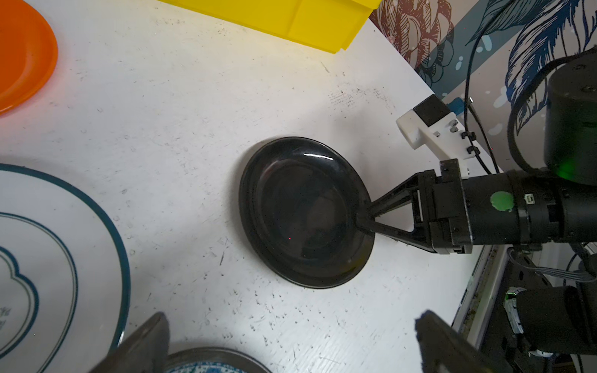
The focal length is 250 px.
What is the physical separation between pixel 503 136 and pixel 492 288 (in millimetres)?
330

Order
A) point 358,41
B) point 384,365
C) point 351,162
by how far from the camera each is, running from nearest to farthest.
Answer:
point 384,365, point 351,162, point 358,41

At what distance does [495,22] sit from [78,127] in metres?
0.622

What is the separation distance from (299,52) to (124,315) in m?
0.362

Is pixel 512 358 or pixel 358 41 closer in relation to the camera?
pixel 512 358

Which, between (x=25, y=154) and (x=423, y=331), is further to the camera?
(x=25, y=154)

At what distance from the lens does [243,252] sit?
227 mm

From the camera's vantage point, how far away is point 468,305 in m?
0.319

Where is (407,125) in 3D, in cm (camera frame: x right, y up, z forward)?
(11.3, 6.0, 26.5)

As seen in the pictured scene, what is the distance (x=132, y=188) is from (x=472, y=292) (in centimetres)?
39.9

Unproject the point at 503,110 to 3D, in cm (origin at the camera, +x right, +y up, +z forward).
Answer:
(39.5, 13.9, 49.7)

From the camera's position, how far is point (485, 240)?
0.700ft

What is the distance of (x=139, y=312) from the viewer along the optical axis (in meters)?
0.181

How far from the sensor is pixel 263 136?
0.288m

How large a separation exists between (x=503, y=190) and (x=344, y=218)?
14.0cm

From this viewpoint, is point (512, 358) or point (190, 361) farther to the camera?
point (512, 358)

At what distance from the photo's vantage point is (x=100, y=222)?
0.176m

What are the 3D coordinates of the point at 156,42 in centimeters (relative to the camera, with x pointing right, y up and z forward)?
(-16.1, 15.3, 27.8)

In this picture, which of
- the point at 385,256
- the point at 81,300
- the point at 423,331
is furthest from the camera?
the point at 385,256

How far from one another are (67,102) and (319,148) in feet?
0.793

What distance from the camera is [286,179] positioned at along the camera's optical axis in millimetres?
273

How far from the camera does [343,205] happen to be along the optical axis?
0.291 metres

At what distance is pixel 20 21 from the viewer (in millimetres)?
210
